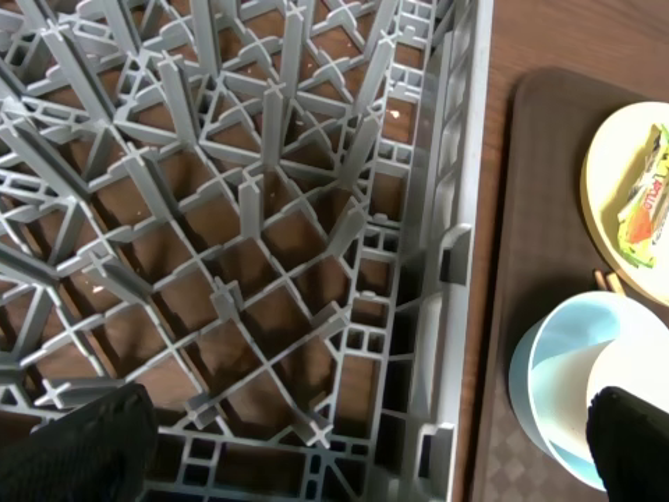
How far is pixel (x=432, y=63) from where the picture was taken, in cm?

33.3 cm.

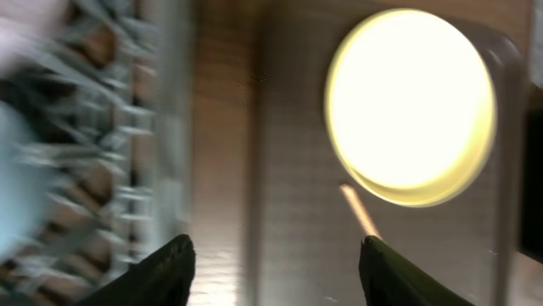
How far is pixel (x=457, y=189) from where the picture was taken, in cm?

27.5 cm.

